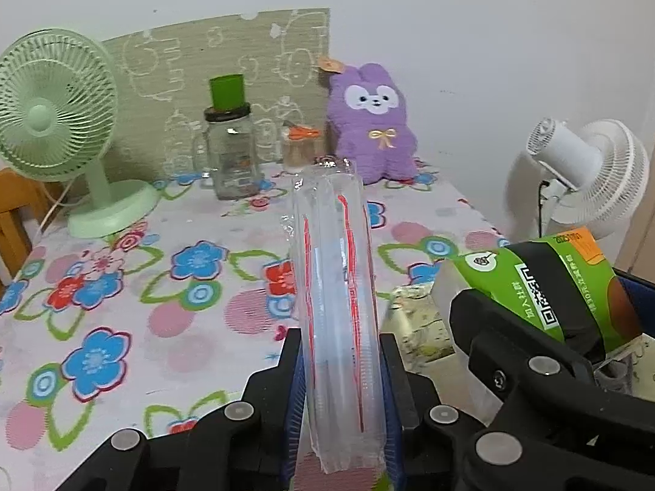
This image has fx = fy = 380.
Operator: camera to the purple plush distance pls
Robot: 0.569 meters or so.
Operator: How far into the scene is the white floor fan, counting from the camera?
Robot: The white floor fan sits about 0.624 meters away.
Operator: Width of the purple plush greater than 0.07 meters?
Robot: yes
